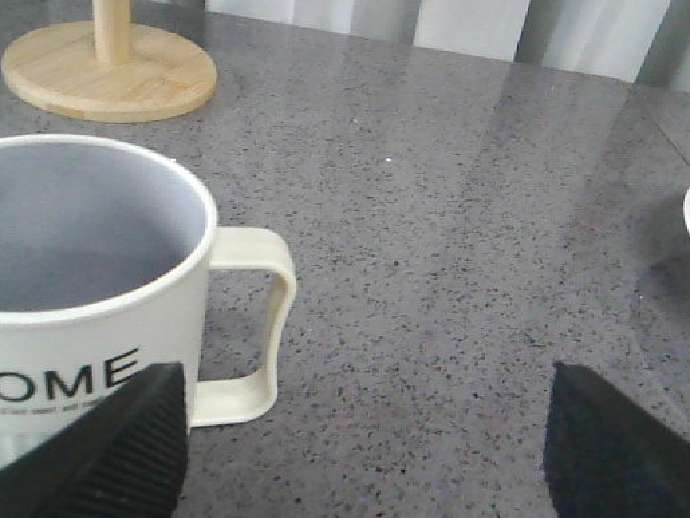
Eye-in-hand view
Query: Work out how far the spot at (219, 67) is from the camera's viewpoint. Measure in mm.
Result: 489
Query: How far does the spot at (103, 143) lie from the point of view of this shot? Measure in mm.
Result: 208
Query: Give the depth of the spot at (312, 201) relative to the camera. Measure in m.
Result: 0.373
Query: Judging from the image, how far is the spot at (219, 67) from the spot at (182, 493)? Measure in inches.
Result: 13.6
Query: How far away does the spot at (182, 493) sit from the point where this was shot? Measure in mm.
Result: 225
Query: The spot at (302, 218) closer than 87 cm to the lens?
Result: Yes.
